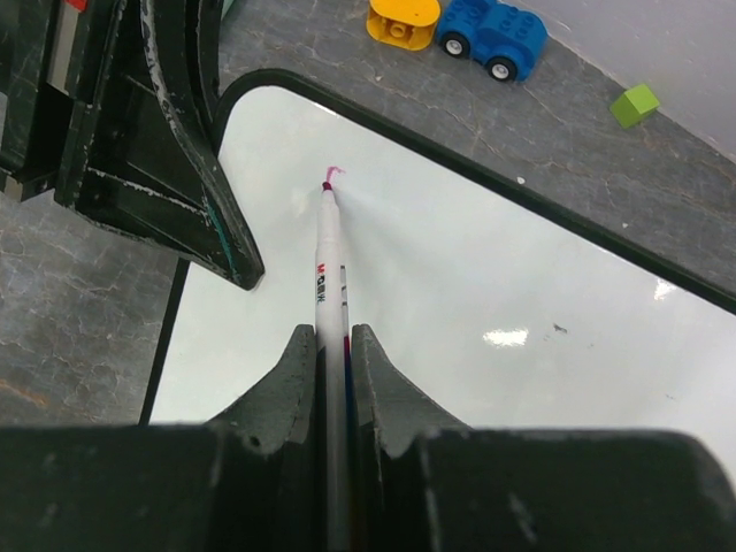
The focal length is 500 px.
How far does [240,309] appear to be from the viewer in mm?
228

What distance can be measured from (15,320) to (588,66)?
547mm

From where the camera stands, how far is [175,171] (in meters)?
0.196

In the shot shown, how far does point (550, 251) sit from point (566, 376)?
54 mm

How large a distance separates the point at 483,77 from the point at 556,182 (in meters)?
0.119

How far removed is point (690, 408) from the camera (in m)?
0.190

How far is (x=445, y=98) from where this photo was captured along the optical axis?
0.458m

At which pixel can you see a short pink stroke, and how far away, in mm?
[332,168], 188 mm

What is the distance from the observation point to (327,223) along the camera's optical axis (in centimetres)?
17.7

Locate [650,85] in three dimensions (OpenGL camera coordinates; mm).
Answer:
(259, 175, -468)

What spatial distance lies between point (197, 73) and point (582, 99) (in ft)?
1.313

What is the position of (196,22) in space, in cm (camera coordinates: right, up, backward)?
(-6.4, 9.5, -18.1)

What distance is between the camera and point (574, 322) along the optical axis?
18.8cm

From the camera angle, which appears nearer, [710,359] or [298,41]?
[710,359]

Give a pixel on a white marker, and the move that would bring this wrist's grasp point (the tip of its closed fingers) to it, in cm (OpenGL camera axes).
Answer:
(328, 270), offset (-0.4, 1.9, -1.2)

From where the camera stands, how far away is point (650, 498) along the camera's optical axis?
3.2cm

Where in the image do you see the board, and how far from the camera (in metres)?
(547, 253), 0.181 metres

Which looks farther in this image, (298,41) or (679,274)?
(298,41)

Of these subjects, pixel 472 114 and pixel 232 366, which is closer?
pixel 232 366

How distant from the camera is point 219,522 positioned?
30mm
